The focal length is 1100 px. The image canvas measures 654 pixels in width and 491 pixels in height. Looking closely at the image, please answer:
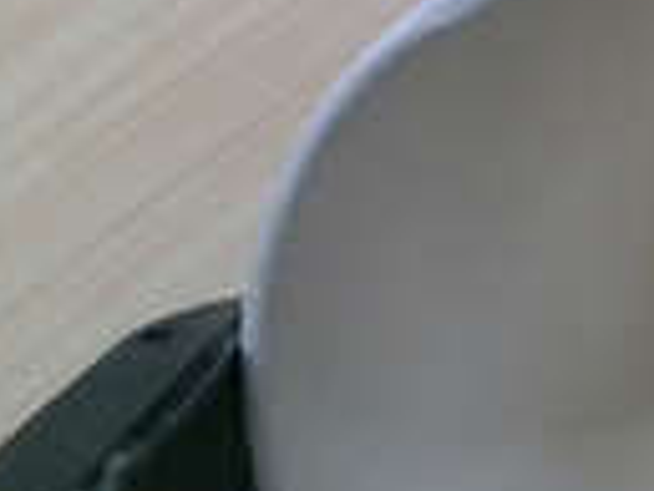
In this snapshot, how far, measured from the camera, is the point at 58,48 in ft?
0.865

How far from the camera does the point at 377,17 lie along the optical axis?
24.6cm

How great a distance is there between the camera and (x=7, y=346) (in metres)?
0.244

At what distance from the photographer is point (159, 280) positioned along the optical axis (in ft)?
0.785

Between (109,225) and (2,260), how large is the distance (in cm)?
2.3

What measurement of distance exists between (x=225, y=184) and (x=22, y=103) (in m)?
0.051

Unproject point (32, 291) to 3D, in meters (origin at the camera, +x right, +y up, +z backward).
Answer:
(-0.058, -0.010, -0.246)

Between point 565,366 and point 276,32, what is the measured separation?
15.4 centimetres

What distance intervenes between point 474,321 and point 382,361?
1.1cm

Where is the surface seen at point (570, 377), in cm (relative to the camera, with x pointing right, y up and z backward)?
(2.6, -1.4, -11.5)

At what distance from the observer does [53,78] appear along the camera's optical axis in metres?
0.262

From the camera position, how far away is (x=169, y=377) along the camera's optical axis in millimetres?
85

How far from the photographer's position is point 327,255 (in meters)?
0.089

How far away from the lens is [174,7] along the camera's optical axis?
26.0 centimetres

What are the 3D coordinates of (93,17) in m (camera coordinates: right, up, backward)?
(-0.049, 0.050, -0.264)

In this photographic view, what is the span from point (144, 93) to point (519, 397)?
0.164m

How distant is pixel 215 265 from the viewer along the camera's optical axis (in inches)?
9.34

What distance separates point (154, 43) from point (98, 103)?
0.018m
